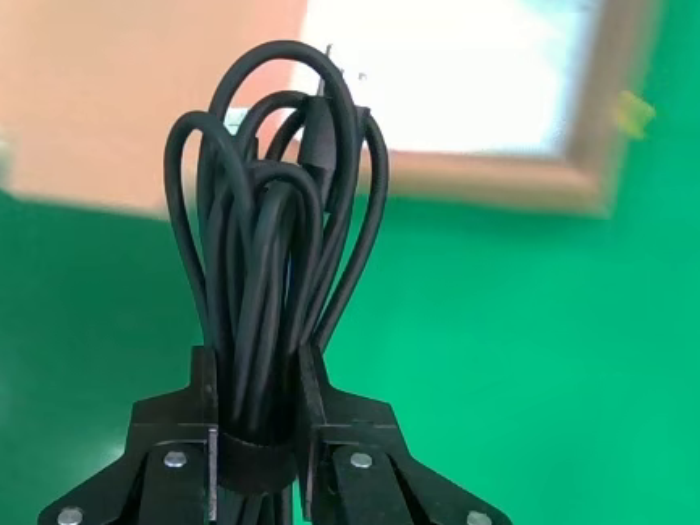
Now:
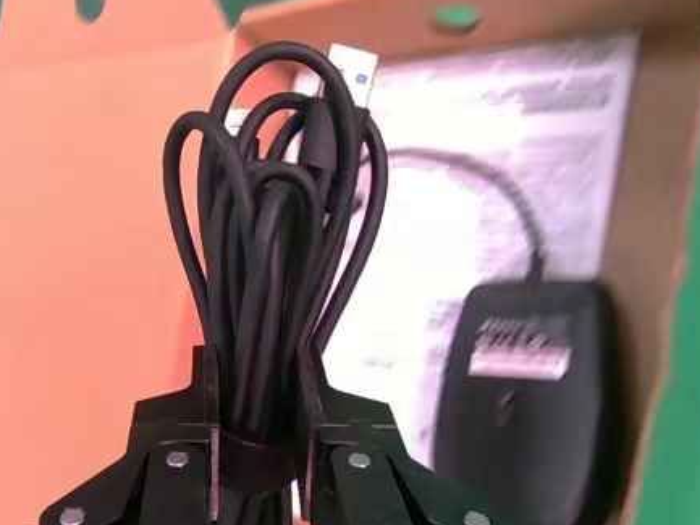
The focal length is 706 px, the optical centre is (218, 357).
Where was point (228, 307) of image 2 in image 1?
on the gripper
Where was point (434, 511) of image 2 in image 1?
on the gripper
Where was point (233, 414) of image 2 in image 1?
on the gripper
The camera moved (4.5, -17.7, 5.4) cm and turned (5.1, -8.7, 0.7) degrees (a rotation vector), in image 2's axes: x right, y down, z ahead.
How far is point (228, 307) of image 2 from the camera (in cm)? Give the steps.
Same point in image 1: it moves with the camera, so can't triangulate
Depth ≈ 15.7 cm
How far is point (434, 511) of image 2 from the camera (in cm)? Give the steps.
Same point in image 1: it moves with the camera, so can't triangulate
Depth ≈ 11.1 cm
